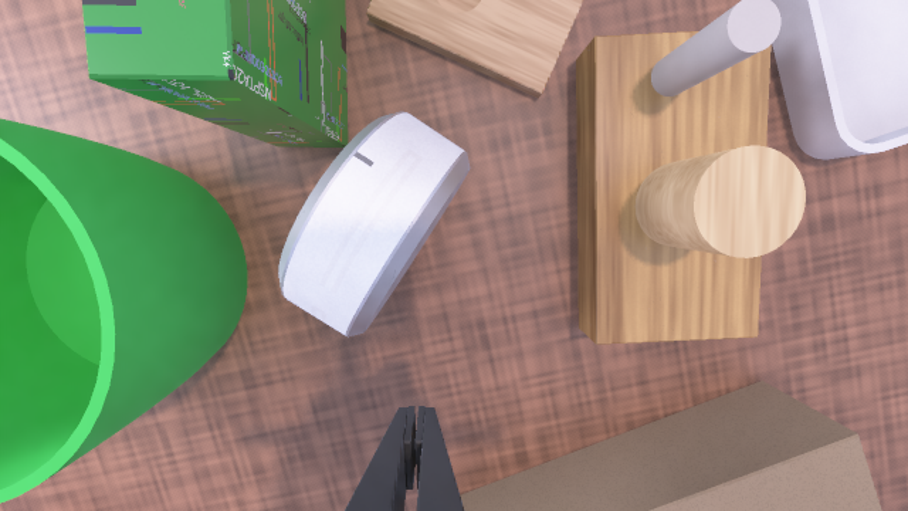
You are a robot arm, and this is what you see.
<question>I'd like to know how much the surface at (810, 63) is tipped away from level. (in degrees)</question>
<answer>90 deg</answer>
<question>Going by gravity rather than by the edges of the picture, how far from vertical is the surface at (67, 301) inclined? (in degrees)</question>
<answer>90 deg</answer>
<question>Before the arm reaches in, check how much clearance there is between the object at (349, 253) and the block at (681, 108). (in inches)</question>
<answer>2.2 inches</answer>
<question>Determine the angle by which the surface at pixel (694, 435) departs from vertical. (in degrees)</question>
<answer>0 deg</answer>
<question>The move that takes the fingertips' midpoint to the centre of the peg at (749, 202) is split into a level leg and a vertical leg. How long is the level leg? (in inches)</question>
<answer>5.1 inches</answer>
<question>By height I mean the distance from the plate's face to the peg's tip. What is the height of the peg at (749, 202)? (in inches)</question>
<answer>1.7 inches</answer>
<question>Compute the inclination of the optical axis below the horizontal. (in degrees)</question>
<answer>83 deg</answer>
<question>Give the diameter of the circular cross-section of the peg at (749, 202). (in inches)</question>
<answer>1.5 inches</answer>
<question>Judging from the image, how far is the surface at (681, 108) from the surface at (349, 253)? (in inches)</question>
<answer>6.0 inches</answer>
